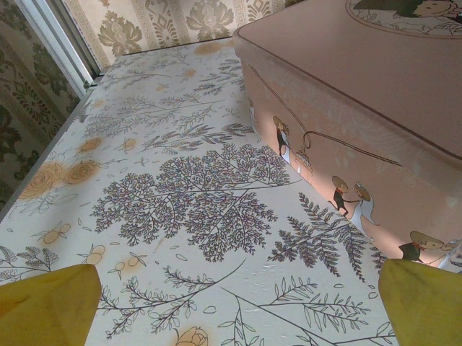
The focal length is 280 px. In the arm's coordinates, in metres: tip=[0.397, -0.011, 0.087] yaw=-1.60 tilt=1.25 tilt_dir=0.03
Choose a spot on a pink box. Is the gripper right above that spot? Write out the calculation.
Pink box: at (354, 82)
Where the gripper would land: (262, 337)
Gap right in the image ~ 0.059 m
Gap up in the image ~ 0.080 m
Image right, in the arm's axes = (cos(yaw), sin(yaw)) = (cos(-1.60), sin(-1.60)) = (-0.029, -1.000)
Image up, in the arm's axes = (-sin(yaw), cos(yaw)) = (1.000, -0.029)
Move = gap right * image right + gap up * image up = 0.059 * (-0.029, -1.000) + 0.080 * (1.000, -0.029) = (0.078, -0.061) m
New position = tip + move = (0.397, -0.011) + (0.078, -0.061) = (0.475, -0.072) m
Distance to move = sqrt(0.078**2 + (-0.061)**2) = 0.099 m
Lined up (within 0.02 m)? 0.099 >= 0.02, so no
